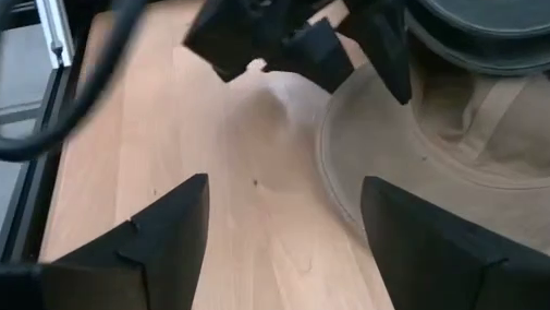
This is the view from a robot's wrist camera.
**Report the point-to-point distance between the surface at (x=489, y=109) and the surface at (x=354, y=20).**
12.3 centimeters

**Is the surface at (x=216, y=269) nearer the camera than the surface at (x=207, y=120), or is it the reverse?**
the surface at (x=216, y=269)

**Tell me the distance from the viewpoint to the surface at (x=489, y=109).**
25.0 centimeters

**need distance the surface at (x=316, y=257) to the surface at (x=146, y=164)**
14.4 centimeters

